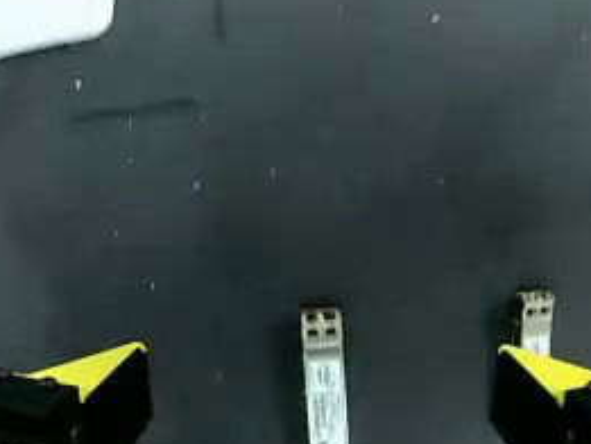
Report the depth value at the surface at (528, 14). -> 187 mm
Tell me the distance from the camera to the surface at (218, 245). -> 172 mm
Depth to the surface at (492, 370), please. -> 167 mm
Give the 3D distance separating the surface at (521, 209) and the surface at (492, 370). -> 65 mm
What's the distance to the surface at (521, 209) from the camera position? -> 176 mm
